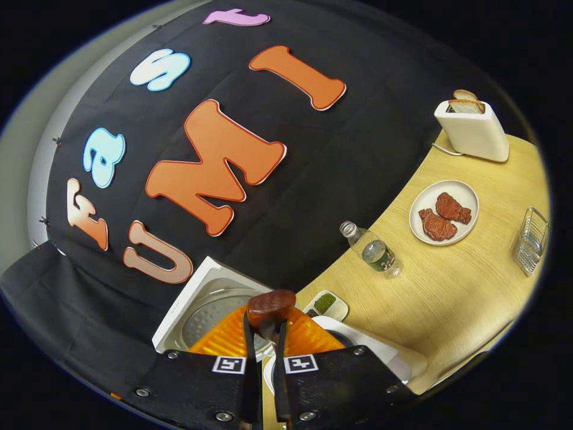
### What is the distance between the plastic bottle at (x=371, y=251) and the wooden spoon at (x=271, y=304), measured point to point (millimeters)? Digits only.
328

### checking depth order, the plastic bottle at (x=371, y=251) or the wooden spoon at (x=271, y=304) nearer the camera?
wooden spoon

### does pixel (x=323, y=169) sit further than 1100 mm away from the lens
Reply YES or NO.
NO.

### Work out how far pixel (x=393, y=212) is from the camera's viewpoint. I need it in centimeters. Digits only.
54.2

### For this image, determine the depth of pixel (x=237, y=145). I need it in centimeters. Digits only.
46.2

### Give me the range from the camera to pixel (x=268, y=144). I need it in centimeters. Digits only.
47.5

